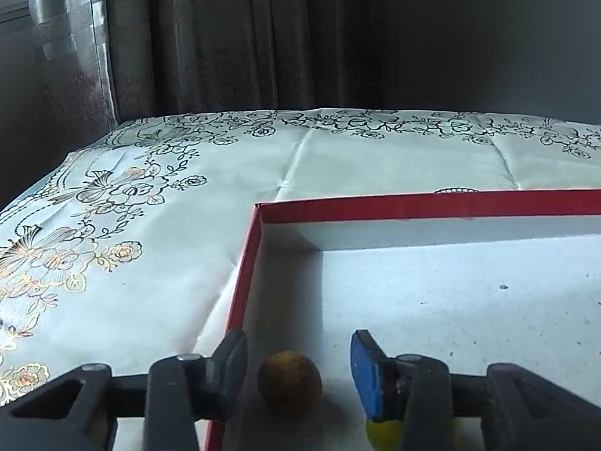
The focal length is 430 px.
viewer distance to the small brown fruit @ (x=289, y=383) (inches)	6.3
the small brown fruit @ (x=289, y=383) grasp width (inches)	1.0
